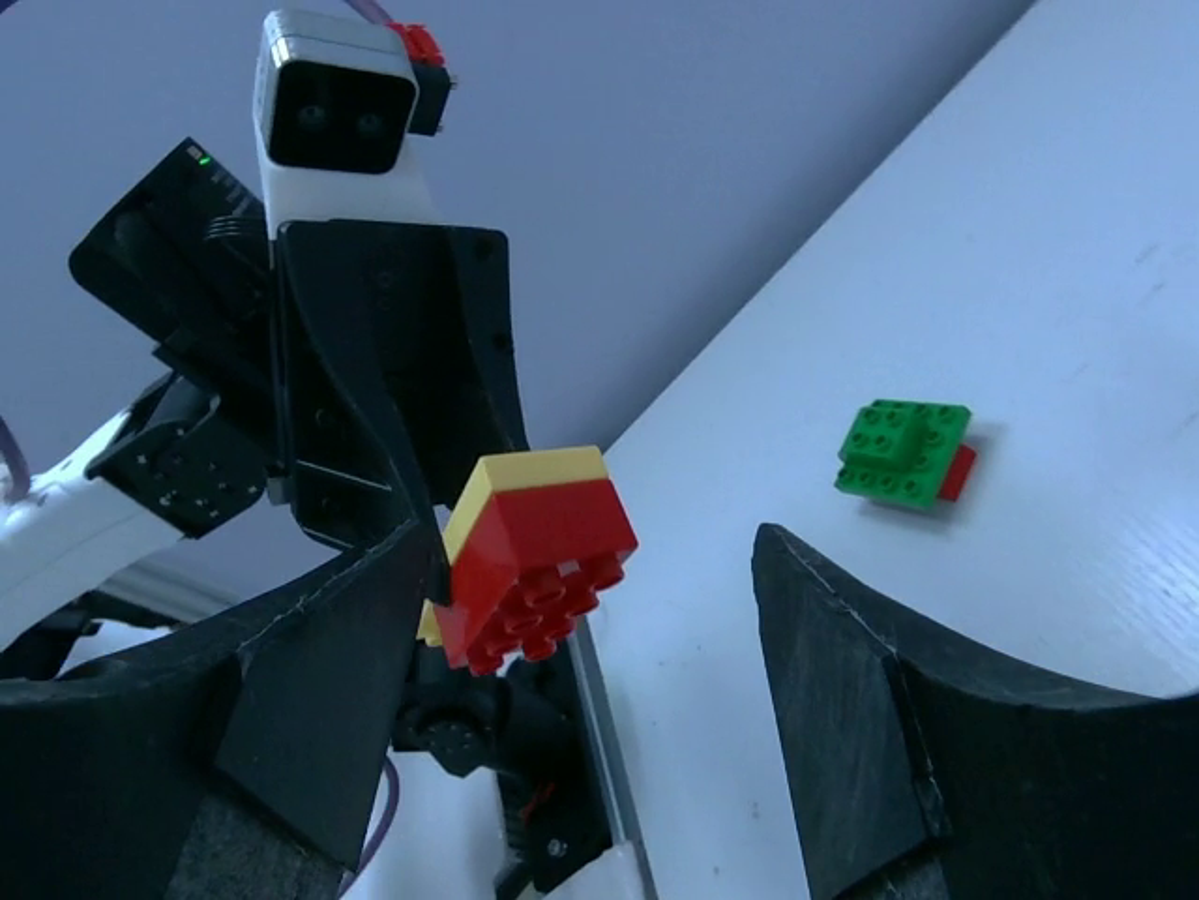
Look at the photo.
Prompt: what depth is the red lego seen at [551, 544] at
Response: 16.4 centimeters

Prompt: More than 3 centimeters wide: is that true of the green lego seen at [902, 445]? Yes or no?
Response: yes

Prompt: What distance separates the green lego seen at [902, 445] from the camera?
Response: 40.7 centimeters

